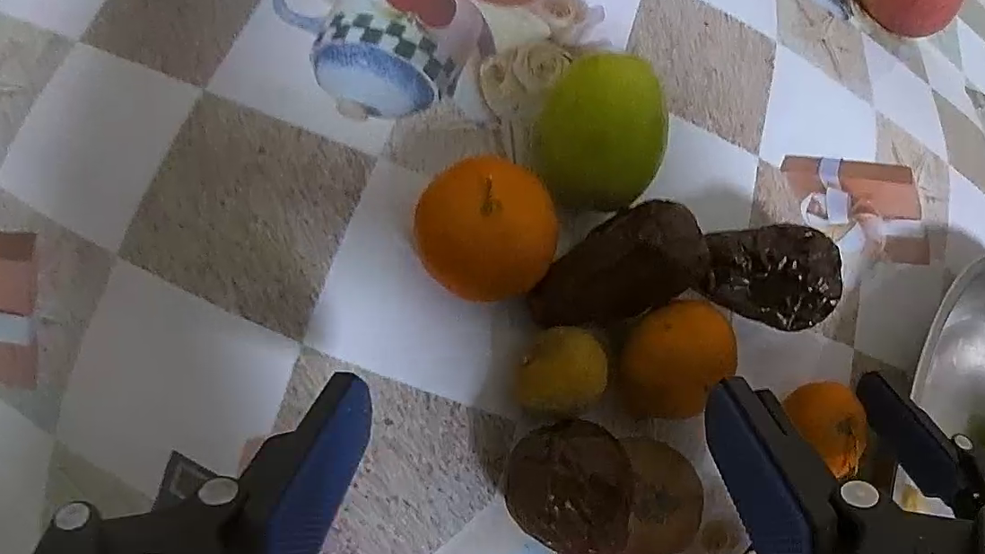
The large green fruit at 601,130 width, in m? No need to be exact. Maybe 0.04 metres.
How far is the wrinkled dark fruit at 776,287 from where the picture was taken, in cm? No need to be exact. It's roughly 17 centimetres from the lens.
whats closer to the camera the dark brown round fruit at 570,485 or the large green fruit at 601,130 The dark brown round fruit, I think.
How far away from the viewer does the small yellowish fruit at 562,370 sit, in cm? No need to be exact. Roughly 14 centimetres from the viewpoint.
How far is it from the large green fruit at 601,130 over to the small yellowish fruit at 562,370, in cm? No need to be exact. Around 7 centimetres.
